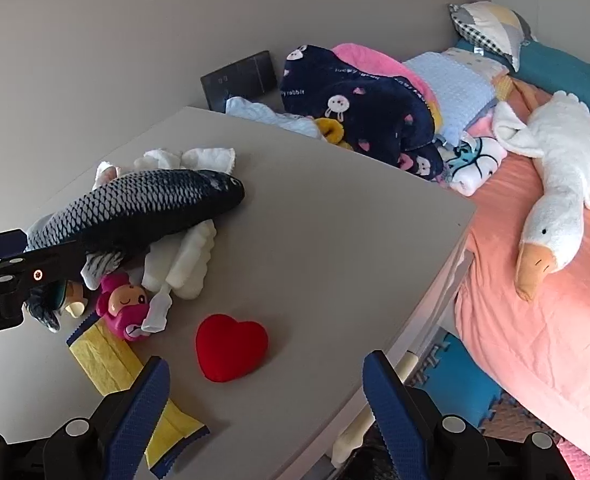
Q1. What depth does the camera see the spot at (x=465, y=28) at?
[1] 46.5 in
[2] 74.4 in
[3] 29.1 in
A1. [1]

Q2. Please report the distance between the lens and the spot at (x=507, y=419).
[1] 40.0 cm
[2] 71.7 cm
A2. [2]

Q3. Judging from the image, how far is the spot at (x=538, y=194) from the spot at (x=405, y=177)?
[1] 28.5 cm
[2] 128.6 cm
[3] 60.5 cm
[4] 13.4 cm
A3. [3]

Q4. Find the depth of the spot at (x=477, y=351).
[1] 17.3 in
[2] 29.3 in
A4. [2]

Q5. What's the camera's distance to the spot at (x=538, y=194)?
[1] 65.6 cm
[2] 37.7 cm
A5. [1]

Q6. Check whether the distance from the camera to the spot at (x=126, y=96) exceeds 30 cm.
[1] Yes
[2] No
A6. [1]

